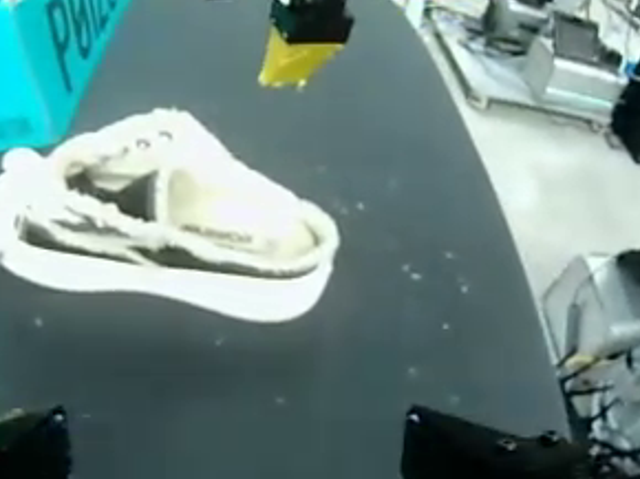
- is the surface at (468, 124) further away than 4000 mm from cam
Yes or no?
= No
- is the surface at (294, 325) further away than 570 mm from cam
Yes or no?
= No
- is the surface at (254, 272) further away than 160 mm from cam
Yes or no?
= Yes
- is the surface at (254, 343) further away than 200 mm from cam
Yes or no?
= Yes
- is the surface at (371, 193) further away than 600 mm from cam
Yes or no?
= No
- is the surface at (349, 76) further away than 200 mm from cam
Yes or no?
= Yes
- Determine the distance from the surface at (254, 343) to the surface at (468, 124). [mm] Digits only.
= 1691
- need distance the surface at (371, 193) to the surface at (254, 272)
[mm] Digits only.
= 152
